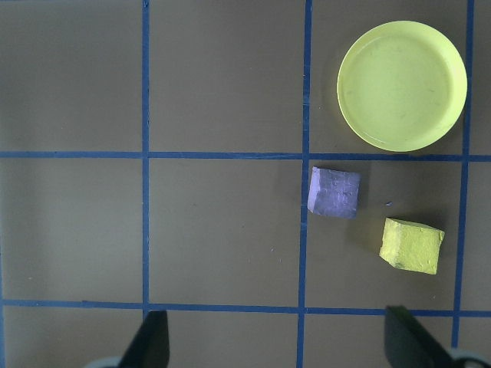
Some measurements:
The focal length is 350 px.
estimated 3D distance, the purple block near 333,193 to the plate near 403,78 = 0.207 meters
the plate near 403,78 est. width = 0.183 meters
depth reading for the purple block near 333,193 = 0.481 meters
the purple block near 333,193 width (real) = 0.065 meters
